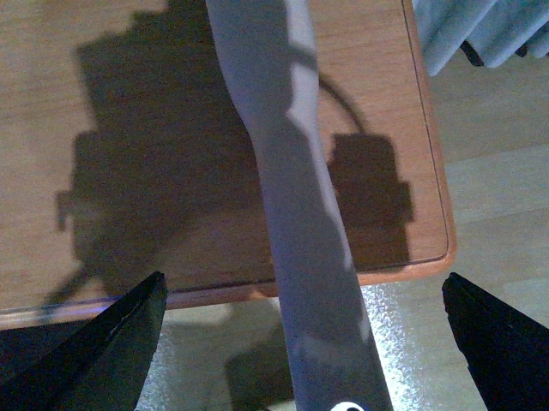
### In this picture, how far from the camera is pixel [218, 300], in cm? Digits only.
17.6

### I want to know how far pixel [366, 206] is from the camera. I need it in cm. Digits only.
17.5

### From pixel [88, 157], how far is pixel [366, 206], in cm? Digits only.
15.2

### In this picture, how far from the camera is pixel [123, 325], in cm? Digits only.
7.7

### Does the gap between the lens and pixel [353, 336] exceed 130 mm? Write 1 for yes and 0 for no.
0

